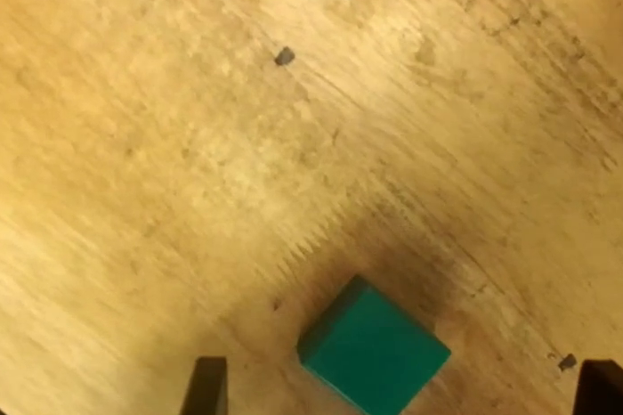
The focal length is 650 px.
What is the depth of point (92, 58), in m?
0.202
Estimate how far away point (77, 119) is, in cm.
20.5
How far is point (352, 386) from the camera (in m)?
0.196
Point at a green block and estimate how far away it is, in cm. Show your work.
Pixel: (372, 352)
Opposite edges: (338, 392), (404, 311)
Apparent size = sqrt((404 - 338)^2 + (392 - 311)^2) = 104 px
True size ≈ 3.1 cm
Depth = focal length * true size / apparent size = 650 * 3.1 / 104 = 19.4 cm
